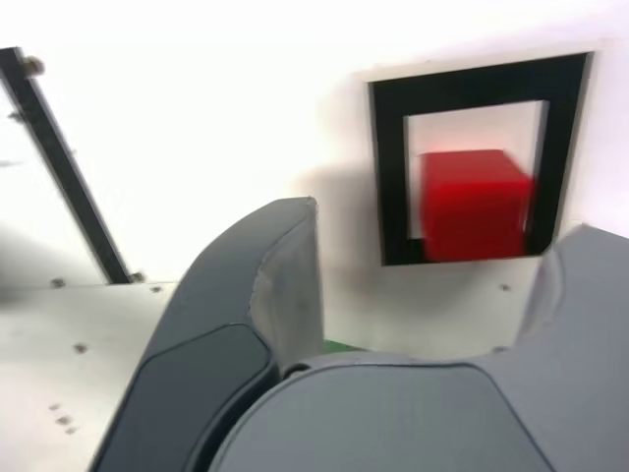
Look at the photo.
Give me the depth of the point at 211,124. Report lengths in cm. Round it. 20
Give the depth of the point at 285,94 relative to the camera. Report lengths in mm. 189
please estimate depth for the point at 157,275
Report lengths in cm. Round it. 26
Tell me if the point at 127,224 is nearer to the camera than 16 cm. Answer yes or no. no
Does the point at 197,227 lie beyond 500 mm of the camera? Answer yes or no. no
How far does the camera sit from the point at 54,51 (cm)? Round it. 19
